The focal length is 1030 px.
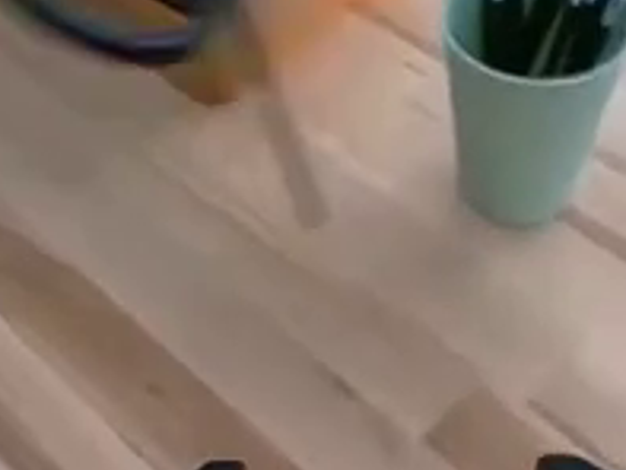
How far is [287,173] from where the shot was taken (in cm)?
53.4

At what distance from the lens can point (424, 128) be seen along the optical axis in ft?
1.794

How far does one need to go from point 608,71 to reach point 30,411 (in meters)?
0.286

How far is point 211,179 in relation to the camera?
0.535 m

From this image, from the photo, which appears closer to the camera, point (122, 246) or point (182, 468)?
point (182, 468)

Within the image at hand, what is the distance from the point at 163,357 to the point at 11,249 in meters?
0.105

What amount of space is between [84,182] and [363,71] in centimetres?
16.4

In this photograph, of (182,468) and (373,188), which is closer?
(182,468)

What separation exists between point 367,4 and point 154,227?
0.635 ft

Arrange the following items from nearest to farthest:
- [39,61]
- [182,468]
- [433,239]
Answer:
1. [182,468]
2. [433,239]
3. [39,61]

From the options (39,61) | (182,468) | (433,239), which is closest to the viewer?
(182,468)

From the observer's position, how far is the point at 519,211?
1.613 feet

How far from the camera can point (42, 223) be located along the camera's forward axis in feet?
1.713

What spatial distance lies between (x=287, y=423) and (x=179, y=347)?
0.065 meters

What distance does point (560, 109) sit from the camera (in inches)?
16.78

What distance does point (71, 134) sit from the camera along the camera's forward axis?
1.839 feet

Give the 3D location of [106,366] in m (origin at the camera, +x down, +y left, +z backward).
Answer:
(0.061, 0.095, -0.467)

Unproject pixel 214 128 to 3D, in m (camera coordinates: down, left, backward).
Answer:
(-0.056, 0.053, -0.556)

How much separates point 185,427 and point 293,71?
224mm

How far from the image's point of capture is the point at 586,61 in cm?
46.4

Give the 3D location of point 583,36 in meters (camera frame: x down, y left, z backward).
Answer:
(-0.086, -0.118, -0.457)

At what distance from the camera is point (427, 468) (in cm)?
42.7
